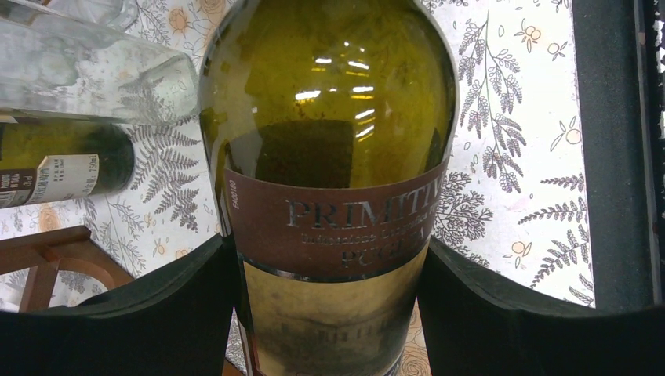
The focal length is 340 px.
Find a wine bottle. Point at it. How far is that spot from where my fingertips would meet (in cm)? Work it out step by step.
Where the fingertips would meet: pixel (329, 234), depth ≈ 14.9 cm
Wine bottle: pixel (328, 85), depth ≈ 6.9 cm
Forward = object depth - fingertip depth = 6.9 - 14.9 = -8.0 cm
Right of the fingertips ≈ 0.1 cm
Down from the fingertips ≈ -4.0 cm
Distance = √(forward² + right² + down²) = √((-8.0)² + 0.1² + (-4.0)²) = 8.9 cm
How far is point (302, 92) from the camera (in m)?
0.070
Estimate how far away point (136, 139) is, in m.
0.323
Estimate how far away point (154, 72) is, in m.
0.257
